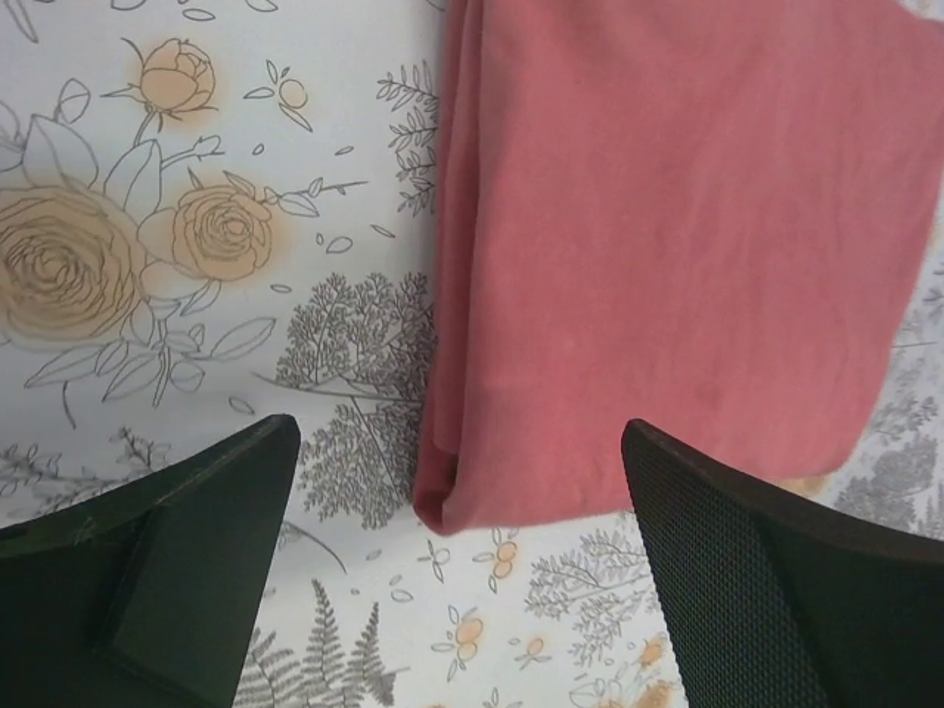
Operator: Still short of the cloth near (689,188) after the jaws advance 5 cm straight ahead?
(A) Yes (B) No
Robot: A
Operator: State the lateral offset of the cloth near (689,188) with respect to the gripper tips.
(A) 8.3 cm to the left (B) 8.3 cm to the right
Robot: B
